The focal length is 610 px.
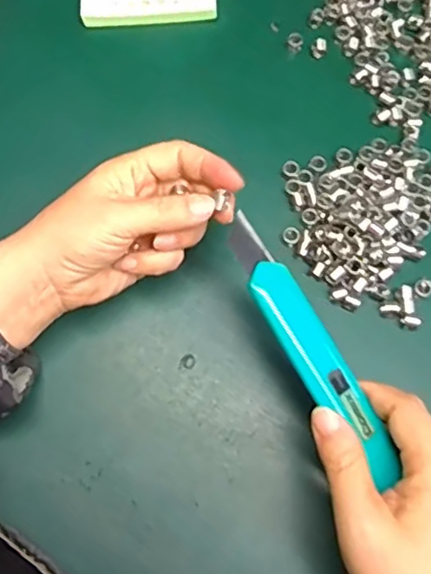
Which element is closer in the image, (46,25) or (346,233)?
(346,233)

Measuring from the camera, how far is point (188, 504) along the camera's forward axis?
0.345 m

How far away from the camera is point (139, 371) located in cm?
36.5

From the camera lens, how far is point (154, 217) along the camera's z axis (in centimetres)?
31.0

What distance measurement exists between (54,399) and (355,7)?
0.338 m

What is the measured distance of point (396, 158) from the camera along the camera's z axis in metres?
0.400

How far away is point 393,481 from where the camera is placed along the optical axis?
0.942 feet

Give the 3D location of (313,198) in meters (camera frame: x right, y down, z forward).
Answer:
(0.062, -0.056, 0.388)

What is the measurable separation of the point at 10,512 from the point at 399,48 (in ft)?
1.279

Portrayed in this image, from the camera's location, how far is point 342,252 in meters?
0.375

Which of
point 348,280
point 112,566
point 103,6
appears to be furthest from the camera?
point 103,6

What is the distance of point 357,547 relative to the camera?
26.8 centimetres

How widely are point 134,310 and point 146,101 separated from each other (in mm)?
163

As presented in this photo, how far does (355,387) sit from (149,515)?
0.136 meters

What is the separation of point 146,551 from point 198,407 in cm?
8.2

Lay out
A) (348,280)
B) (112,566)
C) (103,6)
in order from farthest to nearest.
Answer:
1. (103,6)
2. (348,280)
3. (112,566)

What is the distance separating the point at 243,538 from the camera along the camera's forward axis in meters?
0.341

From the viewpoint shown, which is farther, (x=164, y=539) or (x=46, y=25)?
(x=46, y=25)

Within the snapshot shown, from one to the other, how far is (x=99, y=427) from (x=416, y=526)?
17.9cm

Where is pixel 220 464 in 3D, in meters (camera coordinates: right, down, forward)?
(0.003, 0.100, 0.351)

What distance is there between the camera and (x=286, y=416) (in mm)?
358

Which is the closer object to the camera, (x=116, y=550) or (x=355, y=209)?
(x=116, y=550)

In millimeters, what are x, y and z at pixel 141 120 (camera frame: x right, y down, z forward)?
(-54, -122, 439)
